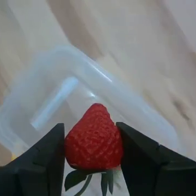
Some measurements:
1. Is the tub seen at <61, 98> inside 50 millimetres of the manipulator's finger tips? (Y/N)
N.
